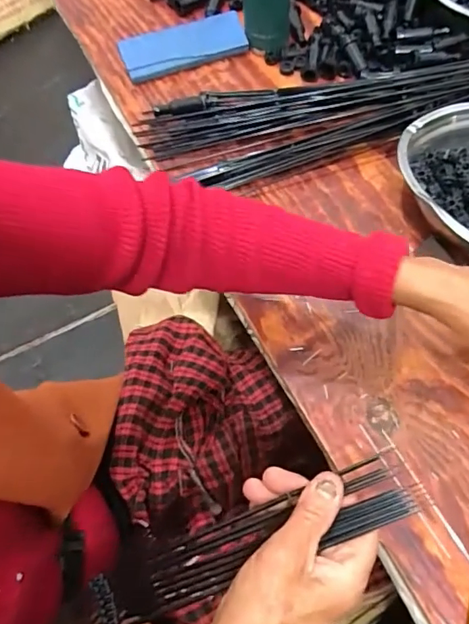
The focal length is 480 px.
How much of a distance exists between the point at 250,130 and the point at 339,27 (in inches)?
8.68

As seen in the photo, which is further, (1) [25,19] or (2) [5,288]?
(1) [25,19]

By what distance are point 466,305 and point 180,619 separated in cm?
40.2

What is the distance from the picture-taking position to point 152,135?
57.6cm

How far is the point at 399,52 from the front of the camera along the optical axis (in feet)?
1.905

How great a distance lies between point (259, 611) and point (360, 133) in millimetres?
469

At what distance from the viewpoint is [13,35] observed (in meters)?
2.174

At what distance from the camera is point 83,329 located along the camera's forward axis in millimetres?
1397

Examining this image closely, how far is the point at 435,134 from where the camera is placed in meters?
0.502

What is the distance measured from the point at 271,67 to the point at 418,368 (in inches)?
17.85

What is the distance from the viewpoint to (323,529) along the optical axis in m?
0.310

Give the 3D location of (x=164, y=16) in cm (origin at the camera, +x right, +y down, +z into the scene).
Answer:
(-9.8, -44.1, 70.2)

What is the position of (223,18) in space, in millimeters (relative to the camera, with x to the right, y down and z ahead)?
(-10, -410, 650)

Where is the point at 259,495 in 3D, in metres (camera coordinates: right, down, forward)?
(0.021, 0.126, 0.341)

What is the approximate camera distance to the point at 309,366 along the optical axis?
0.441 meters

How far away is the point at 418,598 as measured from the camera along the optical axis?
0.356 meters

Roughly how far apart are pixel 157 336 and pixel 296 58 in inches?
16.24

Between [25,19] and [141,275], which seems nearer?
[141,275]

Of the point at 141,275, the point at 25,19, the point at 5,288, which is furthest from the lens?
the point at 25,19

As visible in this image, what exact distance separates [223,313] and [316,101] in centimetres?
41.8

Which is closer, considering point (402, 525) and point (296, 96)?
point (402, 525)

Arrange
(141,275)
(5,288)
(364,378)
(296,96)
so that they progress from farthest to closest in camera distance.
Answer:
(296,96), (364,378), (141,275), (5,288)

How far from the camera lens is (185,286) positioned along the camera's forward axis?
39.9 cm
